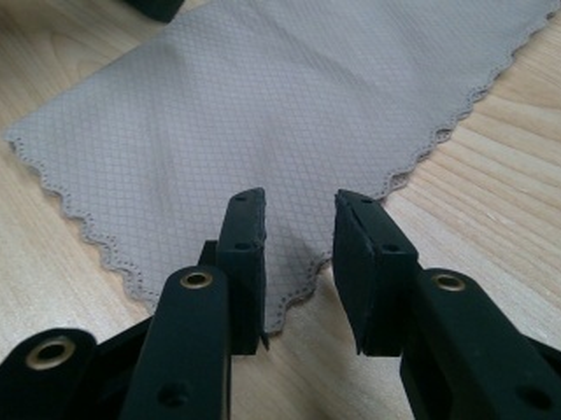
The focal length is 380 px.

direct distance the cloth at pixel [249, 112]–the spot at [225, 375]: 11.8 cm
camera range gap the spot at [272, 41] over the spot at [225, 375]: 12.3 cm
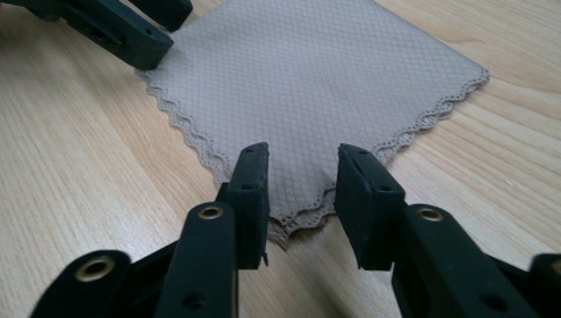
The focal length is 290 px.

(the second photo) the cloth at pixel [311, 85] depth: 14.0 cm
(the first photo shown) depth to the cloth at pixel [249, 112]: 15.1 cm
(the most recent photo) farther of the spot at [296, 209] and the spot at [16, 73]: The spot at [16, 73]
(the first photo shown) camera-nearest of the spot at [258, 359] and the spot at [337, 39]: The spot at [258, 359]
